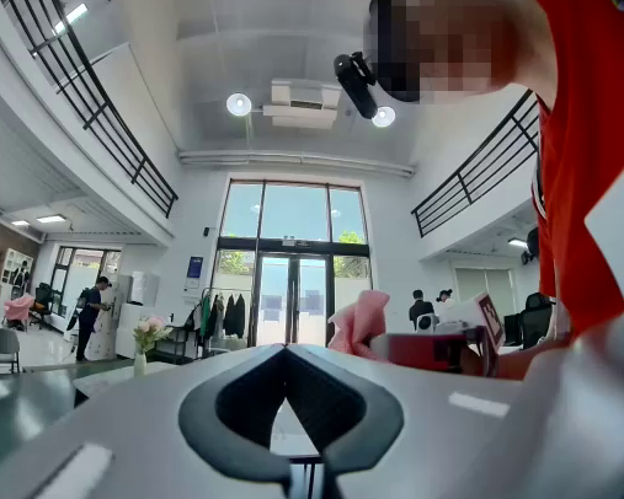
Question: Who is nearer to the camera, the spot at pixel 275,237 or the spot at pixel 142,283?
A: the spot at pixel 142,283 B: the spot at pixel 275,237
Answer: A

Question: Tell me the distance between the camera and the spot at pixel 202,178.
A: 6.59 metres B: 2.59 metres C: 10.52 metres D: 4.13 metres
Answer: D

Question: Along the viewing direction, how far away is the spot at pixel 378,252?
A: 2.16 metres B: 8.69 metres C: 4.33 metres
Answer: C

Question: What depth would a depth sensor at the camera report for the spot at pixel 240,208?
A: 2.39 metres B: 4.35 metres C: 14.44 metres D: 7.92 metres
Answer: B

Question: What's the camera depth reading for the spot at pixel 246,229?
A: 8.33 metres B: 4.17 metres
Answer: B

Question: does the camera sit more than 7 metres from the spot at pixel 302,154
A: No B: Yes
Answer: A

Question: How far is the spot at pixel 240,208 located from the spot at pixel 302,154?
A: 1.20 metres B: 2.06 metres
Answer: B

